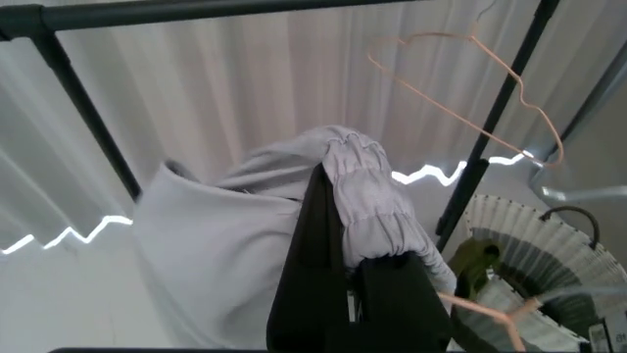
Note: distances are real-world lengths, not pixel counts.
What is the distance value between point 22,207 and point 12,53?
700mm

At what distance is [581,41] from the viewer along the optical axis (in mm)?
1330

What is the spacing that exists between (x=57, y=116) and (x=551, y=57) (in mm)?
1961

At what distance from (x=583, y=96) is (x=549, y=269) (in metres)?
0.930

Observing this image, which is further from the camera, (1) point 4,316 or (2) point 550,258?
(1) point 4,316

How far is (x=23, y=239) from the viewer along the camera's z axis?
1431 mm

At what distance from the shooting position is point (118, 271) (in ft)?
4.481

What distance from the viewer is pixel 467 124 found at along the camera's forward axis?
1458 mm

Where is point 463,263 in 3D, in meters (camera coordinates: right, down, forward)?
(0.406, 0.229, 0.857)

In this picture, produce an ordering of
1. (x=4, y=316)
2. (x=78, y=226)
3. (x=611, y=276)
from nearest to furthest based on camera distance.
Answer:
(x=611, y=276) < (x=4, y=316) < (x=78, y=226)

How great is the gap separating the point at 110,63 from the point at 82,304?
0.958 m

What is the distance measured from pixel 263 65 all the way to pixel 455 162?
46.22 inches

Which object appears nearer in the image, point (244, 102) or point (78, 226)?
point (244, 102)

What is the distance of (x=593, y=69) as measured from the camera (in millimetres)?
1395

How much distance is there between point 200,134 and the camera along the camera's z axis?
1.299 m

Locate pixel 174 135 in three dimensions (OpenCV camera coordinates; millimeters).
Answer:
(-560, -172, 1280)

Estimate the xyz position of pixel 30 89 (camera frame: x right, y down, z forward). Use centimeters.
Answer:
(-92.0, -28.9, 101.5)

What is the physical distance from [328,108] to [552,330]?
3.329 ft

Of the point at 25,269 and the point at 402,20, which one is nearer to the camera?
the point at 402,20

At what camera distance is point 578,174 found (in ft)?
4.834

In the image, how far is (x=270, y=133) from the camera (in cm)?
137.7

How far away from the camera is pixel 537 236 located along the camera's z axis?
3.358ft

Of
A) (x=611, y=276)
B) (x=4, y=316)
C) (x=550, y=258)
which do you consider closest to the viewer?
(x=611, y=276)
